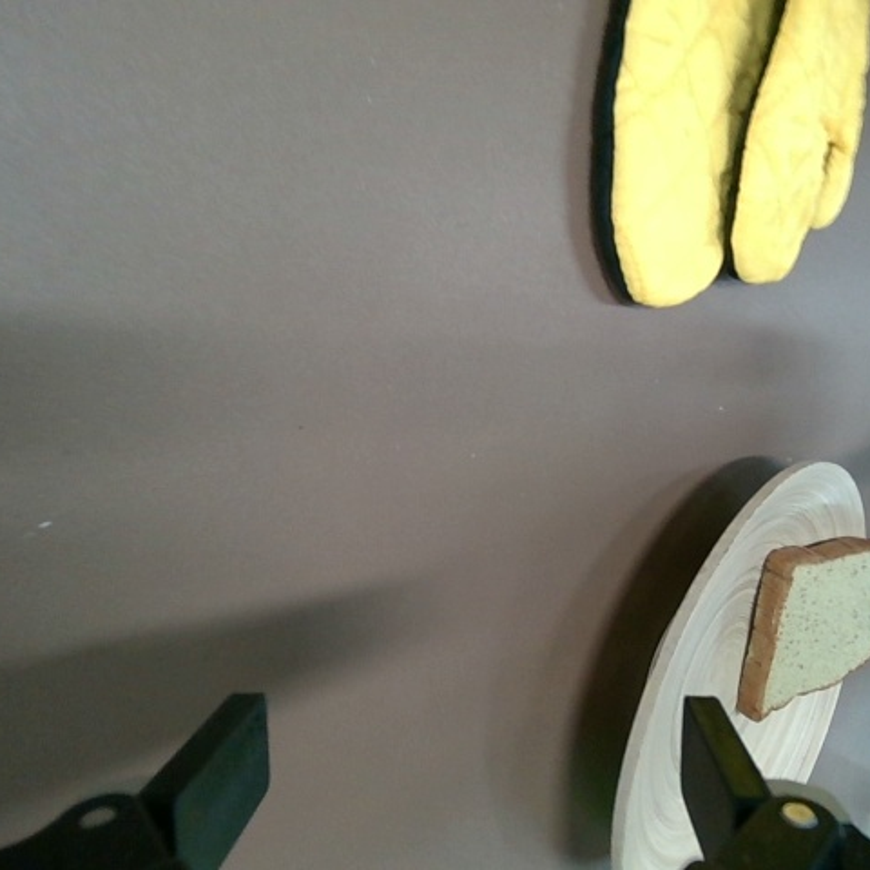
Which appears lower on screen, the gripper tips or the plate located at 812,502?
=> the gripper tips
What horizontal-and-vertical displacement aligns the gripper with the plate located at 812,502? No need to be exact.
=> right by 19 cm, then up by 0 cm
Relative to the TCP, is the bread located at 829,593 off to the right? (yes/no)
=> yes
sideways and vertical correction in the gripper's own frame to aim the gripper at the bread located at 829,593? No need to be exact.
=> right by 21 cm, then down by 6 cm
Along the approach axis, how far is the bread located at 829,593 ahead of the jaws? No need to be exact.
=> 28 cm
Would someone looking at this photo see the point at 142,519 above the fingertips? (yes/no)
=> yes
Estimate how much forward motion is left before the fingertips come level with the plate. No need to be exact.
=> 27 cm
